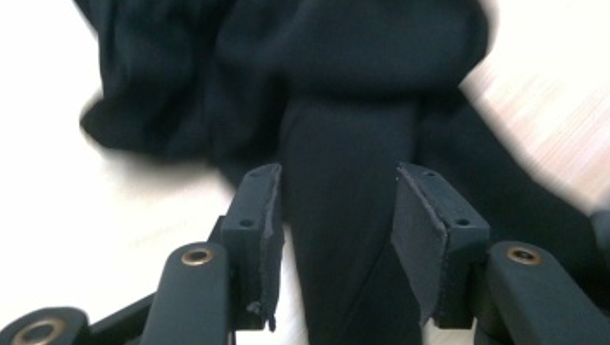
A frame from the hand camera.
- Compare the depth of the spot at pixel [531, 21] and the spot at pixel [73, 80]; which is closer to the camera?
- The spot at pixel [73, 80]
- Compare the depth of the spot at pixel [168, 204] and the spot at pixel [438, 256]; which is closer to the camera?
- The spot at pixel [438, 256]
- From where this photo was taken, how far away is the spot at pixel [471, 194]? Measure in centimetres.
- 20.7 centimetres
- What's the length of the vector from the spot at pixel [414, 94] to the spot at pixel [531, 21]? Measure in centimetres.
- 17.2 centimetres
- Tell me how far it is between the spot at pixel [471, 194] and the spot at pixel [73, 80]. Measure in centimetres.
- 24.8 centimetres
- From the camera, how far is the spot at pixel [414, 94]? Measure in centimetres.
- 22.5 centimetres
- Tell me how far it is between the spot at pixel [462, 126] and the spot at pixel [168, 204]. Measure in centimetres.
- 17.4 centimetres
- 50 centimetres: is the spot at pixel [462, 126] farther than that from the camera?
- No
